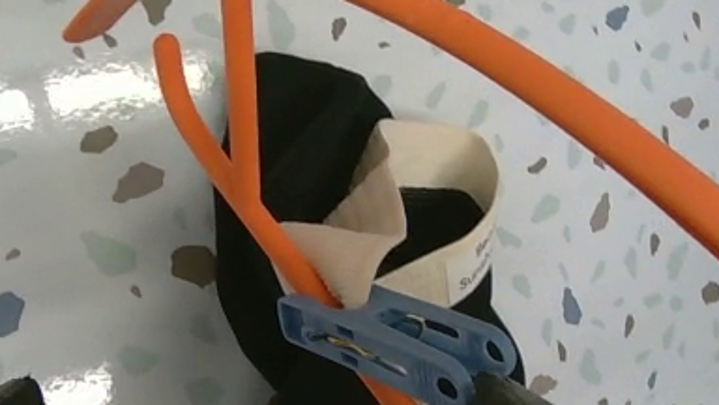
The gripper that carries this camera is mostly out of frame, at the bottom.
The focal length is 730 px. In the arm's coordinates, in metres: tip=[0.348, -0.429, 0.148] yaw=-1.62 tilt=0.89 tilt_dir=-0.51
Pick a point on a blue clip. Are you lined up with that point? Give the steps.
Blue clip: at (422, 347)
Going straight down, the gripper lands at: (95, 314)
Gap right in the picture ≈ 0.031 m
Gap up in the picture ≈ 0.009 m (measured parallel to the ground, though from here the point appears below the landing spot)
Picture right, in the arm's axes = (cos(yaw), sin(yaw)) = (cos(-1.62), sin(-1.62)) = (-0.049, -0.999)
Picture up, in the arm's axes = (-sin(yaw), cos(yaw)) = (0.999, -0.049)
Move = gap right * picture right + gap up * picture up = 0.031 * (-0.049, -0.999) + 0.009 * (0.999, -0.049) = (0.007, -0.031) m
Goal = tip + move = (0.348, -0.429) + (0.007, -0.031) = (0.355, -0.460) m
Length of the move = sqrt(0.007^2 + (-0.031)^2) = 0.032 m
Lined up (within 0.02 m)? 0.032 >= 0.02, so no
